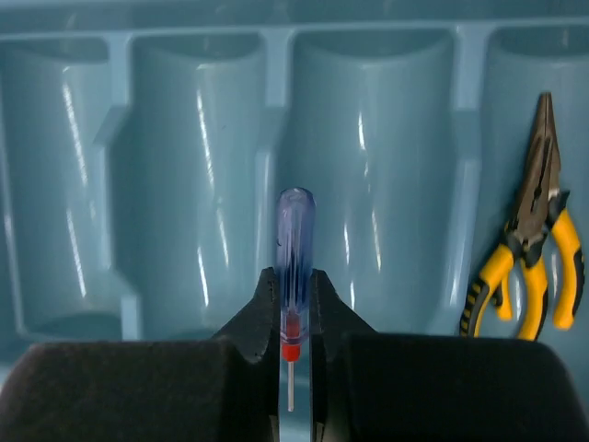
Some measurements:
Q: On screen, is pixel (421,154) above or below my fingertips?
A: above
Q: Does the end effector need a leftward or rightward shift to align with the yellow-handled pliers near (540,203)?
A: right
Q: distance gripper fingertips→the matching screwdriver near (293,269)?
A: about 1.7 centimeters
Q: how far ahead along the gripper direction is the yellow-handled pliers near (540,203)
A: about 9.2 centimeters
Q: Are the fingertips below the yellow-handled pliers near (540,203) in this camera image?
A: yes
